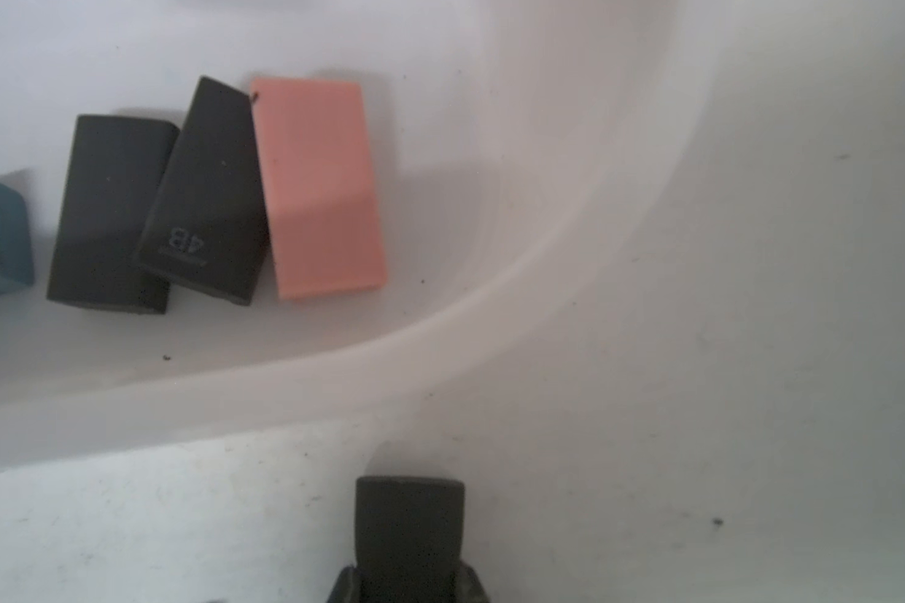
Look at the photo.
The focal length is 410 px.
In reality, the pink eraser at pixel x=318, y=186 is 25 mm wide.
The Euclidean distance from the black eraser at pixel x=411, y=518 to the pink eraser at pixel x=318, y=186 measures 71 mm.
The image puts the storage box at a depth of 107 mm.
